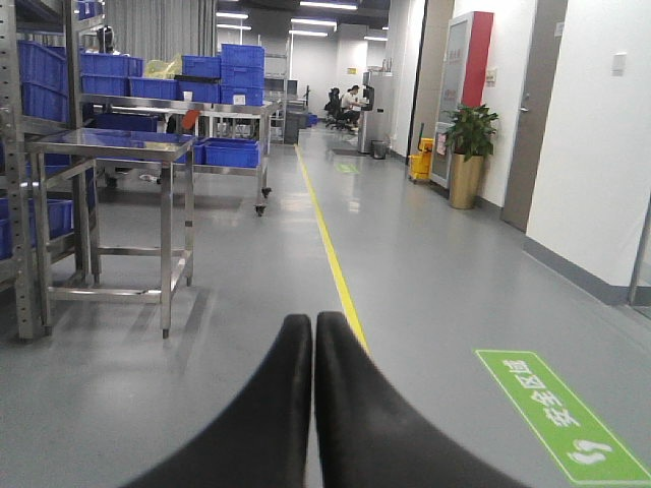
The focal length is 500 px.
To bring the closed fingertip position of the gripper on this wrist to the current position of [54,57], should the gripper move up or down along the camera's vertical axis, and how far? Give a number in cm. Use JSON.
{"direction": "up", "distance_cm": 74.8}

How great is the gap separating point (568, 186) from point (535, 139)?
95.8 centimetres

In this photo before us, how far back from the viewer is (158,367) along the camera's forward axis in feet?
5.986

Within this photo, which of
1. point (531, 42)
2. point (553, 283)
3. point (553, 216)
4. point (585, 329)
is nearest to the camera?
point (585, 329)

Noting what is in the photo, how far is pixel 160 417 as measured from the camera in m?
1.556

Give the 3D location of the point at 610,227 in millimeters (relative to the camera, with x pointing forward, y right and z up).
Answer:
(2784, 1616, -30)

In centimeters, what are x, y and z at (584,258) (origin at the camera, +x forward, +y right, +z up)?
(298.6, 157.8, -21.8)

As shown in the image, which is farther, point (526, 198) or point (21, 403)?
point (526, 198)

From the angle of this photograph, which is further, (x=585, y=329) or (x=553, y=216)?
(x=553, y=216)

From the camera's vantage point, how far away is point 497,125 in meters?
4.633

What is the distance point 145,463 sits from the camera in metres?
1.375

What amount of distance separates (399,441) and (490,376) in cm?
206.3

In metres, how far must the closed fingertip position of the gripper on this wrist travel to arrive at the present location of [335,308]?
2.342

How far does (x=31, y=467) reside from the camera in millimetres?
1320

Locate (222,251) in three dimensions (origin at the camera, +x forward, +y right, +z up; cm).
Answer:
(310.1, -57.9, -18.5)

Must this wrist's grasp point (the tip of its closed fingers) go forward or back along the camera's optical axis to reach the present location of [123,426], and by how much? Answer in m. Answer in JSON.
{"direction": "forward", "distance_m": 1.385}

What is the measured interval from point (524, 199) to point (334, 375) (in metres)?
4.382

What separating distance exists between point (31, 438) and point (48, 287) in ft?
2.223

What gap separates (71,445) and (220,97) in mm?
2987

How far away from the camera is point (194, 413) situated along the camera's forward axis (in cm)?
159.1

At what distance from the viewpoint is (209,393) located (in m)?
1.694

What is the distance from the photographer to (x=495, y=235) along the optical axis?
13.151ft

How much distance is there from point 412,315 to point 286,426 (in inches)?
95.49

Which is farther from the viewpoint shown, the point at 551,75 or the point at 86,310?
the point at 551,75

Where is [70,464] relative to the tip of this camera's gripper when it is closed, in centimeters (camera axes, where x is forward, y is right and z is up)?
(122.2, -65.3, -61.5)

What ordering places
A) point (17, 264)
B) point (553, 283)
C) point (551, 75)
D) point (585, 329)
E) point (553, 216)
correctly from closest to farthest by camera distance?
1. point (17, 264)
2. point (585, 329)
3. point (553, 283)
4. point (553, 216)
5. point (551, 75)

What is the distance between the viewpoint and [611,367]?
208.2cm
